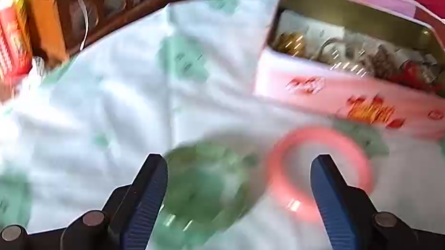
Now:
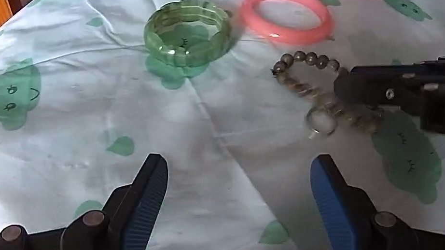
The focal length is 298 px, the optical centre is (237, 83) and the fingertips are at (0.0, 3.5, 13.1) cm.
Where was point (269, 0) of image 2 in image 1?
[305, 145]
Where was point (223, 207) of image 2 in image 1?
out of view
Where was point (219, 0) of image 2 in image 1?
[248, 136]
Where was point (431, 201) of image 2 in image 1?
out of view
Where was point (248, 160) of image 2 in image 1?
out of view
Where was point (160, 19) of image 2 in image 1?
[171, 162]
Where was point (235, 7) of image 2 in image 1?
[263, 152]
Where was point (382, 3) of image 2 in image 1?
[437, 150]
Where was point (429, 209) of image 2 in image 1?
out of view
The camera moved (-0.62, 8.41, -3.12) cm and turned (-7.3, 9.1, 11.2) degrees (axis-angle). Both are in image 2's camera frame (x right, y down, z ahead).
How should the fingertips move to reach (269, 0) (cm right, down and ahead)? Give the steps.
Match in image 1: (305, 145)
Lens distortion: small
With the camera's turn undone = (305, 145) rotated by (7.3, -9.1, -11.2) degrees = (263, 96)
Shift in y = 96 - 0 = 96 px
Pixels from centre = 96 - 83 = 13 px
Depth = (focal length * move down - pixels from centre * move ahead) / shift = (298 * 8.41 - 13 * (-3.12)) / 96 = (2506.18 - (-40.56)) / 96 = 2546.74 / 96 = 26.5 cm
Right of the camera: about 2.9 cm
Down from the camera: about -7.6 cm
Offset = (right, down, depth) - fingertips = (2.9, -7.6, 26.5) - (0.0, 3.5, 13.1) = (2.9, -11.1, 13.4) cm
Between the fingers? no
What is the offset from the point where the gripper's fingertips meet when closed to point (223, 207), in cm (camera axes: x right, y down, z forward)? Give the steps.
Match in image 1: out of view, so can't triangulate
Estimated depth: about 12.3 cm
Right of the camera: about -0.6 cm
Down from the camera: about 5.5 cm
Offset = (right, down, depth) - fingertips = (-0.6, 5.5, 12.3) - (0.0, 3.5, 13.1) = (-0.6, 2.0, -0.8) cm
Between the fingers? maybe
